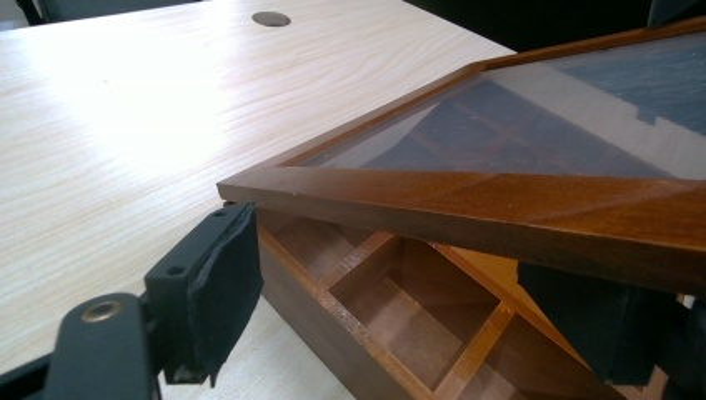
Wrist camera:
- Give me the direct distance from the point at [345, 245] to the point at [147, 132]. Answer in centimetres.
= 18.4
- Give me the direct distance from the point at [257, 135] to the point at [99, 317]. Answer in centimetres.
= 25.4
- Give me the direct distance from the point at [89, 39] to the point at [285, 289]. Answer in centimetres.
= 37.0
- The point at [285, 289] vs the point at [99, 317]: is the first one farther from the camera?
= Yes.
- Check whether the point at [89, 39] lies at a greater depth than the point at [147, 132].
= Yes.
